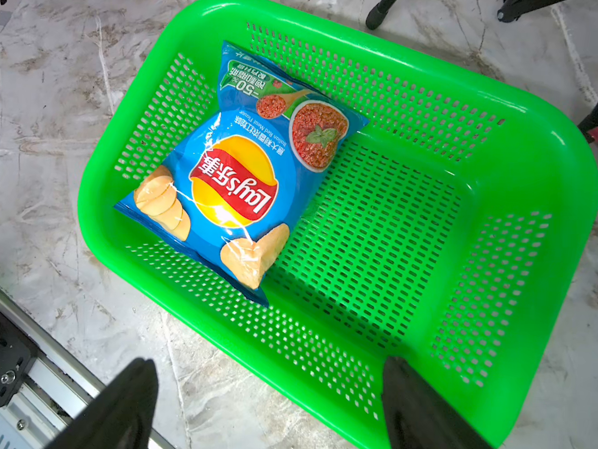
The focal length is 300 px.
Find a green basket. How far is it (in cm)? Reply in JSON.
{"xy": [424, 268], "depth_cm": 29.9}
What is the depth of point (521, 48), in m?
0.33
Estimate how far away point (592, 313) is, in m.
0.27
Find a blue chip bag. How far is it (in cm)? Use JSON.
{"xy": [223, 200], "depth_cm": 26.6}
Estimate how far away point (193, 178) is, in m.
0.27
